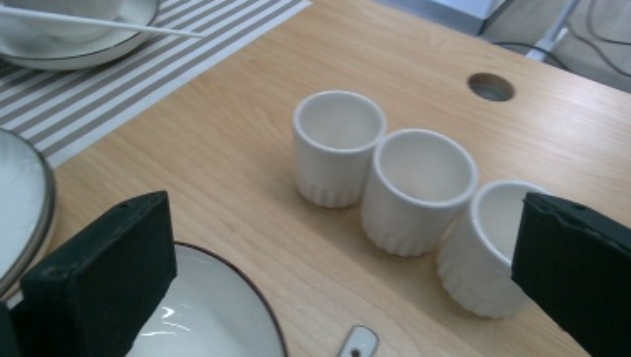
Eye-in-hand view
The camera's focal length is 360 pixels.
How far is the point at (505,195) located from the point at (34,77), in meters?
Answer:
About 0.440m apart.
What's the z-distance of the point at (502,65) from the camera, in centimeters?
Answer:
Depth: 41.3cm.
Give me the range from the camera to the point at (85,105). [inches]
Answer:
Maybe 13.3in.
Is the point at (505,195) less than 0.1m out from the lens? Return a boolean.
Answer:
false
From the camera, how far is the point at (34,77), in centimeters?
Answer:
I'd estimate 36.0cm.
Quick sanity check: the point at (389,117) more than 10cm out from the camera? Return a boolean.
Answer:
true
